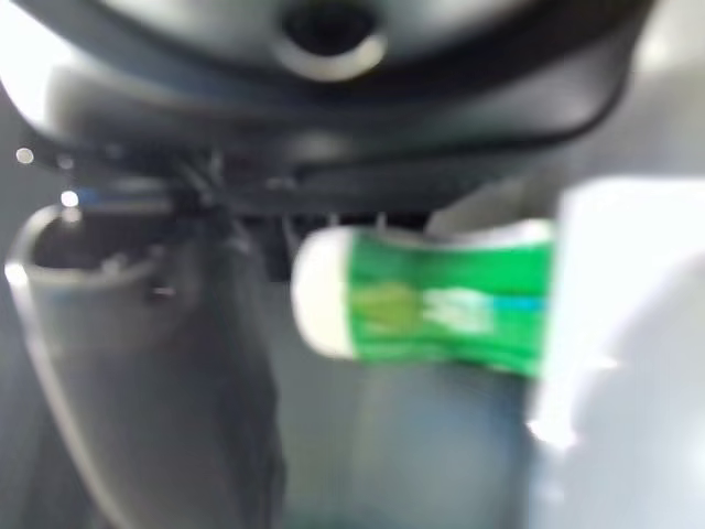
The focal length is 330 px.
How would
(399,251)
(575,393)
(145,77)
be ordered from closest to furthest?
(145,77), (575,393), (399,251)

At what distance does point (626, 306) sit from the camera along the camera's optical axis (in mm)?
57

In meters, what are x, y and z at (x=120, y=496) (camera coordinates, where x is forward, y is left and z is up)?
(0.065, 0.045, -0.043)

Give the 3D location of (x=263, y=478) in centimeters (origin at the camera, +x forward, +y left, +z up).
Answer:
(7.8, 2.0, -4.7)

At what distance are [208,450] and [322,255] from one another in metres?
0.05

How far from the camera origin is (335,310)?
0.08 metres

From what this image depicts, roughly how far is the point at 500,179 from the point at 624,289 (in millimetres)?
28

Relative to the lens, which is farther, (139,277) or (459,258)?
(459,258)

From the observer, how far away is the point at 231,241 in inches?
2.55

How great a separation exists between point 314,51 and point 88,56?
27 mm

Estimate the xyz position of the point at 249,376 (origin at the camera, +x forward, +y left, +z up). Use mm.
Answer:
(73, 22, -22)

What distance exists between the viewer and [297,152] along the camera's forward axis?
5.2cm

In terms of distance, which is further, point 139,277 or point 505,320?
point 505,320

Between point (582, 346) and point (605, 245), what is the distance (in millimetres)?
18

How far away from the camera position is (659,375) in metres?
0.06

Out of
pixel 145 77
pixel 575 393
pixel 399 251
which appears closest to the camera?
pixel 145 77

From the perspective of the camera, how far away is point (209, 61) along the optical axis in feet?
0.14

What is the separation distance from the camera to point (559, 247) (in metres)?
0.06

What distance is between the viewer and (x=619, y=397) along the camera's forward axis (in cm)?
6.2

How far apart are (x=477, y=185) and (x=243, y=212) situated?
0.151 ft

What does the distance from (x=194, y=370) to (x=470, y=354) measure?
60 mm

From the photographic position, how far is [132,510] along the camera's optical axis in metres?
0.07

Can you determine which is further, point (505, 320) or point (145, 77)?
point (505, 320)
